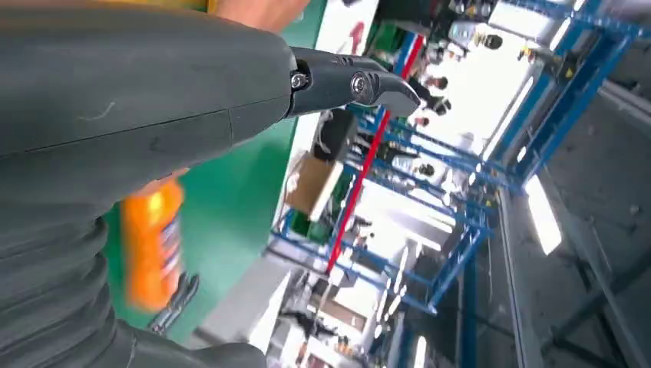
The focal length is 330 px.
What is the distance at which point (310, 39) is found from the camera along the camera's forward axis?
2.783 feet

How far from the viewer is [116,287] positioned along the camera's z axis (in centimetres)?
53.9

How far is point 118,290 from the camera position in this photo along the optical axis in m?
0.55
